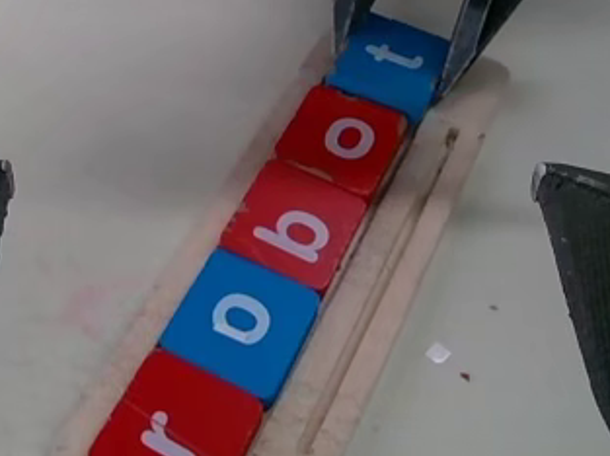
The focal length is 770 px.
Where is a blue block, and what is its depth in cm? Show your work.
Pixel: (240, 324)
Opposite edges: (190, 292), (297, 353)
Size in pixels = √((297 - 190)² + (353 - 292)²) = 123 px
True size ≈ 3.0 cm
Distance from the camera = focal length × true size / size in pixels = 770 × 3.0 / 123 = 18.8 cm
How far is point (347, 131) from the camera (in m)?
0.21
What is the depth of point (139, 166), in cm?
21.8
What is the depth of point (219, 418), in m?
0.17
